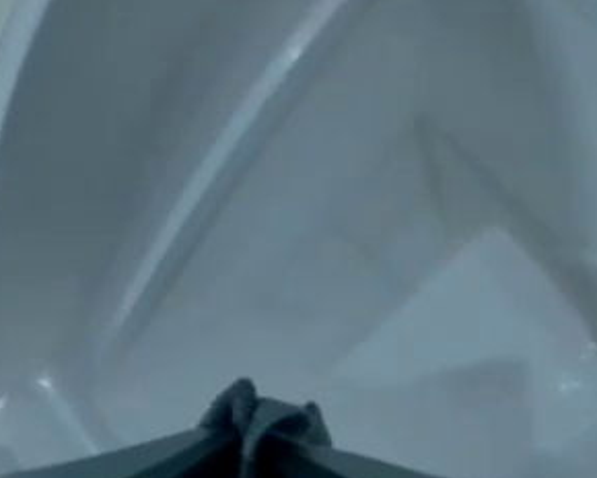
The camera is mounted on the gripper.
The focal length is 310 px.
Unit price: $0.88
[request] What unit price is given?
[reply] $0.88
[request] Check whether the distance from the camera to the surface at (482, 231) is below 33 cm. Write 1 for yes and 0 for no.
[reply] 1
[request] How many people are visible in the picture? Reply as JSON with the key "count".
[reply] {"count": 0}
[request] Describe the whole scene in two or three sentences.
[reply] The view is filled with smooth, pale grey-blue surfaces with soft shadows and a long, shiny diagonal ridge on the left. A brighter angular patch lies toward the right. At the bottom edge, a dark gripper-like shape pokes into view.
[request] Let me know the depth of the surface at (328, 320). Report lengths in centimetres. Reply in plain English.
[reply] The depth of the surface at (328, 320) is 25.0 cm.
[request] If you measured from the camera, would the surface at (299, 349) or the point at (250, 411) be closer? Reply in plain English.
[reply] Looking at the surface at (299, 349) and the point at (250, 411), what sits nearer the lens is the point at (250, 411).
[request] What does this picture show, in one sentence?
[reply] It shows a blurry close-up of smooth, pale, glossy surfaces with a dark gripper-like shape at the bottom edge.
